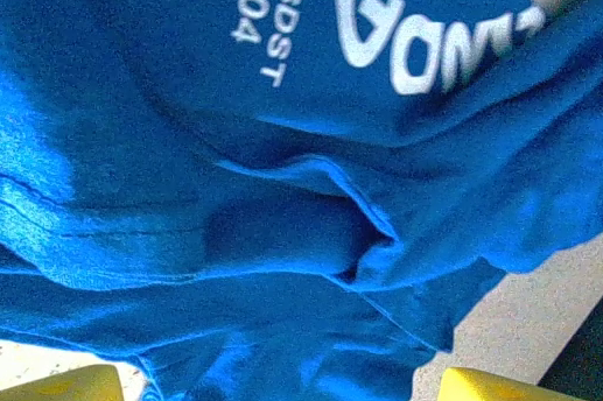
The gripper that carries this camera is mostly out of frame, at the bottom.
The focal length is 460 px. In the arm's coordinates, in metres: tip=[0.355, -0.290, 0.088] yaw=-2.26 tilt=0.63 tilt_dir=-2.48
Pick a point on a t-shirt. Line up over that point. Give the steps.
T-shirt: at (249, 233)
Where the gripper would land: (161, 244)
Error right in the image ~ 0.025 m
Error up in the image ~ -0.002 m
Image right, in the arm's axes = (cos(yaw), sin(yaw)) = (cos(-2.26), sin(-2.26)) = (-0.636, -0.772)
Image up, in the arm's axes = (-sin(yaw), cos(yaw)) = (0.772, -0.636)
Move = error right * image right + error up * image up = 0.025 * (-0.636, -0.772) + (-0.002) * (0.772, -0.636) = (-0.017, -0.018) m
Goal = tip + move = (0.355, -0.290) + (-0.017, -0.018) = (0.338, -0.308) m
Distance to move = sqrt((-0.017)**2 + (-0.018)**2) = 0.025 m
Lined up before moving (within 0.02 m)? 0.025 >= 0.02, so no
